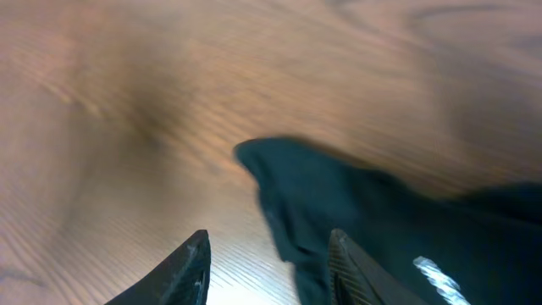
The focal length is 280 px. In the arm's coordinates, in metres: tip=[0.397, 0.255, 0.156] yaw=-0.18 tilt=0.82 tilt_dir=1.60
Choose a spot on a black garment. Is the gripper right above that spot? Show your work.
Black garment: at (475, 232)
Where the gripper would land: (308, 256)
Gap right in the image ≈ 0.135 m
Gap up in the image ≈ 0.017 m
Image right, in the arm's axes = (cos(yaw), sin(yaw)) = (cos(-0.18), sin(-0.18)) = (0.984, -0.179)
Image up, in the arm's axes = (-sin(yaw), cos(yaw)) = (0.179, 0.984)
Move = gap right · image right + gap up · image up = 0.135 · (0.984, -0.179) + 0.017 · (0.179, 0.984) = (0.136, -0.007) m
Goal = tip + move = (0.397, 0.255) + (0.136, -0.007) = (0.533, 0.248) m
Distance to move = √(0.136² + (-0.007)²) = 0.136 m
Lined up (within 0.02 m)? 0.136 ≥ 0.02, so no
